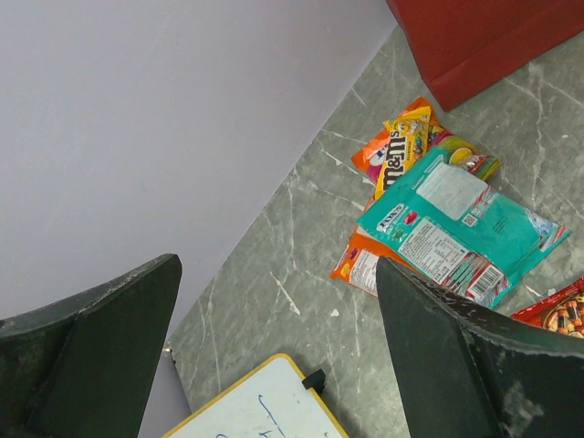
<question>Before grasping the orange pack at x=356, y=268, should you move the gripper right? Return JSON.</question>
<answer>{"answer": true}</answer>
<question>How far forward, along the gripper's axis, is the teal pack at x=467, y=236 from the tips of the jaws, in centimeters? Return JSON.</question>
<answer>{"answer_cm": 15.6}</answer>
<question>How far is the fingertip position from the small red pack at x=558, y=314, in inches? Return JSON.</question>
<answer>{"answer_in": 12.1}</answer>
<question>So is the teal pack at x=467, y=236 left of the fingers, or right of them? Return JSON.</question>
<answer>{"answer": "right"}</answer>
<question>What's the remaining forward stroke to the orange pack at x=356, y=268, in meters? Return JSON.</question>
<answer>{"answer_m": 0.174}</answer>
